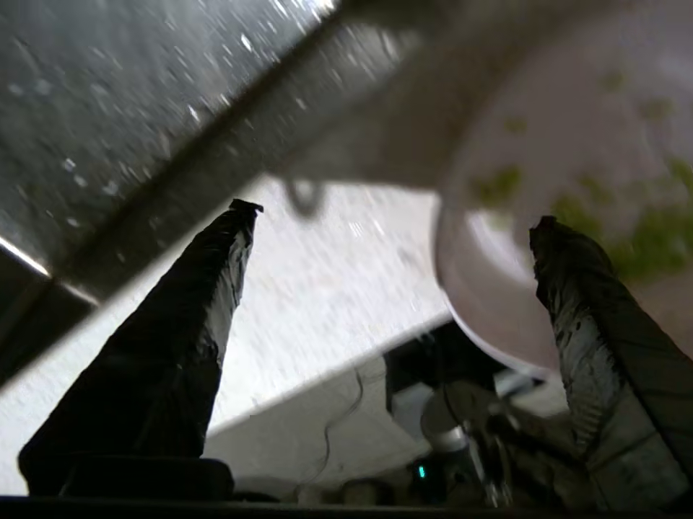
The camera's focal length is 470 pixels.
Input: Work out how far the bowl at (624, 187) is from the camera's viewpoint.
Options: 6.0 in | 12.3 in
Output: 6.0 in
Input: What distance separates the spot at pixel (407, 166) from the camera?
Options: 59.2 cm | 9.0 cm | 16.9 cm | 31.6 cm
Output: 16.9 cm
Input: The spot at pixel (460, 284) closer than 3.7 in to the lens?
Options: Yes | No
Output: No
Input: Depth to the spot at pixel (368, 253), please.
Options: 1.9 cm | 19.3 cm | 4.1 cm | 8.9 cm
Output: 19.3 cm
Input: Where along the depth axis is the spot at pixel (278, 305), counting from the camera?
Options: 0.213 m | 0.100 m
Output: 0.213 m
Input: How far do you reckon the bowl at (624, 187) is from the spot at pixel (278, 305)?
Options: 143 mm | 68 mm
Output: 143 mm
